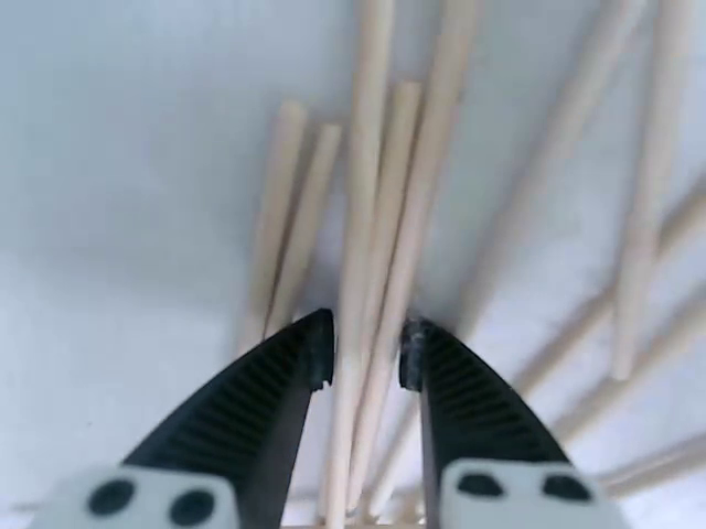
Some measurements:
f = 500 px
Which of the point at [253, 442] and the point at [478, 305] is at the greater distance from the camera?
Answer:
point at [478, 305]
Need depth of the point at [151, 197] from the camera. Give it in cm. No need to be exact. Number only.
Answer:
11
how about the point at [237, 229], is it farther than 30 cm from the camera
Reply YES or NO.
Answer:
NO
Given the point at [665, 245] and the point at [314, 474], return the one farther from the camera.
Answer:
point at [314, 474]
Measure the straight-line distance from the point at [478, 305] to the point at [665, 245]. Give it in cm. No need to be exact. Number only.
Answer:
4
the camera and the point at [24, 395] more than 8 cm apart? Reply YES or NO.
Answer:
YES
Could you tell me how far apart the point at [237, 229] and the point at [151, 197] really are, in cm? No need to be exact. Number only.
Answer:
2
